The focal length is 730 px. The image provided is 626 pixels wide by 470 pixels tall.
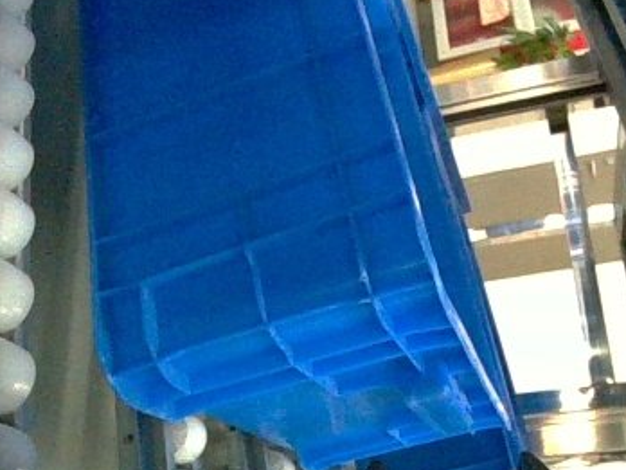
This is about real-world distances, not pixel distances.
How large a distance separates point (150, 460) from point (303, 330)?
14.8 cm

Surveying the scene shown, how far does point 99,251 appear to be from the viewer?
1.162 ft

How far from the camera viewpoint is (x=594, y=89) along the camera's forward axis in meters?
1.175

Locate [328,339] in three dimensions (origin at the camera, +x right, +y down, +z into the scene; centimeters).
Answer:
(0.7, 4.6, 31.2)

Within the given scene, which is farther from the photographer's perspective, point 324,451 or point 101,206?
point 324,451

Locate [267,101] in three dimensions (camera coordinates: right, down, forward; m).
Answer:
(-0.021, -0.064, 0.361)

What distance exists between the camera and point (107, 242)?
355 mm

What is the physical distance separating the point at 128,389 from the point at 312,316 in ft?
0.300

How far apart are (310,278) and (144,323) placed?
0.079 metres

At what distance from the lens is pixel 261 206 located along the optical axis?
33.1 centimetres

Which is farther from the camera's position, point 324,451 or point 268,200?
point 324,451

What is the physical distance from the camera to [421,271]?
0.962ft

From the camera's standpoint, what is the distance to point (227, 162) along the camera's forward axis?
347mm

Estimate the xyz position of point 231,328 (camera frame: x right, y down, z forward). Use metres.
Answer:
(-0.034, 0.040, 0.310)

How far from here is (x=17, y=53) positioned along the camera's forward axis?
35.8cm

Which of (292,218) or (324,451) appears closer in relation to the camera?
(292,218)

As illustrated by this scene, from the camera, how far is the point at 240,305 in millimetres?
312

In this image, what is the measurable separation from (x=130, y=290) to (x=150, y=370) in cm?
4.1

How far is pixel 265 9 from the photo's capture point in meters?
0.388

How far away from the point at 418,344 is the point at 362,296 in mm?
45

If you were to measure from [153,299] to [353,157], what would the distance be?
111mm
